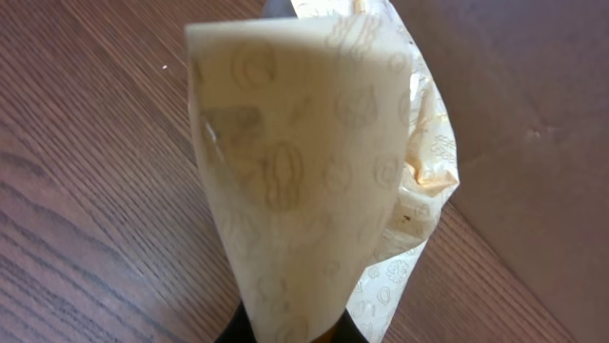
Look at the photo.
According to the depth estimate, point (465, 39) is 23.4 cm from the camera.
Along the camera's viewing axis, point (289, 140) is 6.2 cm out.
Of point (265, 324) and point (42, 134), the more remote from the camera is point (42, 134).
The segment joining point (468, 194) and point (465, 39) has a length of 15.4 cm.
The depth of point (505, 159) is 26.4 cm.
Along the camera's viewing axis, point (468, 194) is 31.2 cm out.
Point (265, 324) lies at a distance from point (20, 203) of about 23.8 cm.
